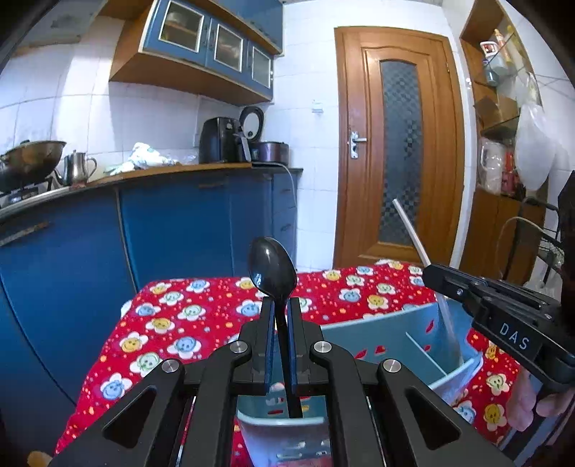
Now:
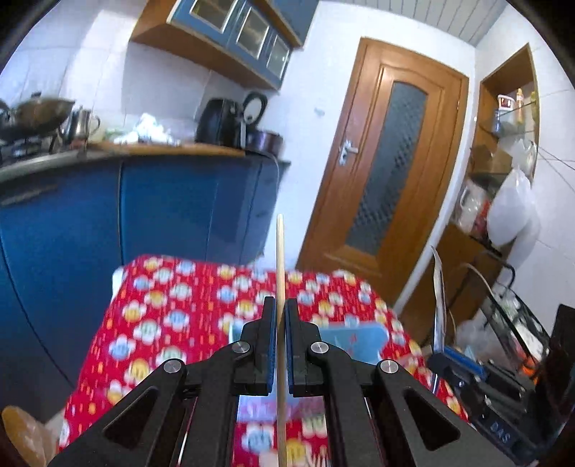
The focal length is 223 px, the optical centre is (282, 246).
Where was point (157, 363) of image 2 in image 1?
hidden
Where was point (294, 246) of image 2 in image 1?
[326, 255]
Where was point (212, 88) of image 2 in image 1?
[204, 112]
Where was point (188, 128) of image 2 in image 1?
[190, 154]
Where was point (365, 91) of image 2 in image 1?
[356, 79]
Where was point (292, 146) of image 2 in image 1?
[300, 152]
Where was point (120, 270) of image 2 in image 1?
[129, 302]
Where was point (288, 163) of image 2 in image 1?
[301, 170]
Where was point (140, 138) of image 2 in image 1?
[136, 166]
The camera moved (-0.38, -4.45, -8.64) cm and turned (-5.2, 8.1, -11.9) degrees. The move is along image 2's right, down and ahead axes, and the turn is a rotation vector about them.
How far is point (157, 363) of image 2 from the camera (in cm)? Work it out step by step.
Match in image 1: hidden, so can't triangulate
Estimated depth ≈ 22.3 cm
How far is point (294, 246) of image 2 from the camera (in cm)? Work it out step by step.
Match in image 1: (326, 255)
Lens distortion: small
Without the rotation = (326, 255) rotated by (5.2, -8.1, 11.9) degrees = (293, 240)
Parallax in y = 240 - 246 = -6 px, too small to triangulate
Estimated depth ≈ 171.7 cm
